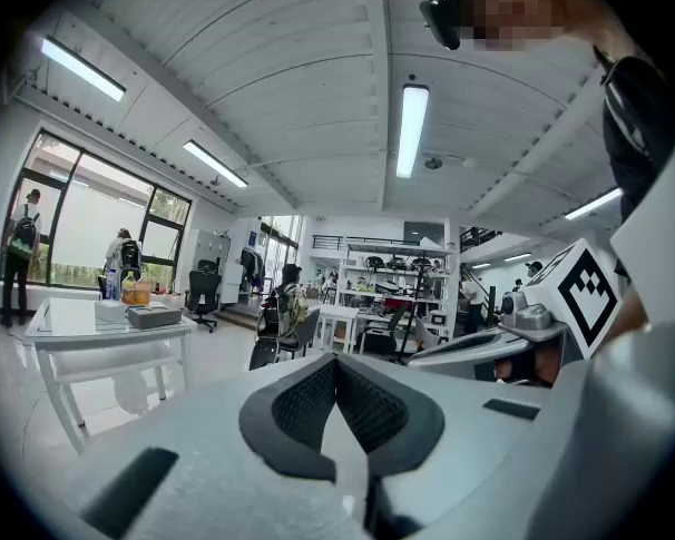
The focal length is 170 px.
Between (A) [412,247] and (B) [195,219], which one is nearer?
(A) [412,247]

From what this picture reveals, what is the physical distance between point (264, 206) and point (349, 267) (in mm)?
2863

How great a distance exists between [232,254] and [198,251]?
53.57 inches

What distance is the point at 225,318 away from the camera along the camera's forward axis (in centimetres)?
323.9

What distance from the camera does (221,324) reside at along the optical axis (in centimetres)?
293.5

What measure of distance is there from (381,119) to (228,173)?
7.198ft

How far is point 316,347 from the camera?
2.68 metres

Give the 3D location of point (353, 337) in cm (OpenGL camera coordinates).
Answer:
(26.0, -108.6, -257.2)

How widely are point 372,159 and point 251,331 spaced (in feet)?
11.98

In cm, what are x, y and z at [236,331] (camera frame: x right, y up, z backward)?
(-188.7, -115.3, -277.2)

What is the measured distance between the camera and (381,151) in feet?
5.88

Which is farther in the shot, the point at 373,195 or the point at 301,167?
the point at 373,195

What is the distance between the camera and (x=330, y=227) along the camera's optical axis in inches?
252.87

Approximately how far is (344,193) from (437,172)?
1743mm

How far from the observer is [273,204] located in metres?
3.94

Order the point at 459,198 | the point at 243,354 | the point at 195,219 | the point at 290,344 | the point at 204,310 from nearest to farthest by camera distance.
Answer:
the point at 290,344, the point at 243,354, the point at 204,310, the point at 459,198, the point at 195,219

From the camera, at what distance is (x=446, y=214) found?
10.072 feet

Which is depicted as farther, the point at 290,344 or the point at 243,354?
the point at 243,354

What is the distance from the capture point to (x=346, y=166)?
239.2 centimetres

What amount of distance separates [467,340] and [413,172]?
285.8 cm

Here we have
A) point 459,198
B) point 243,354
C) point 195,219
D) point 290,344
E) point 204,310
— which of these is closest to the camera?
point 290,344

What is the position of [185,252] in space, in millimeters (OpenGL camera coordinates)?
(-3224, 384, -2835)

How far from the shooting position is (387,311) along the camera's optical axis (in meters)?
2.81
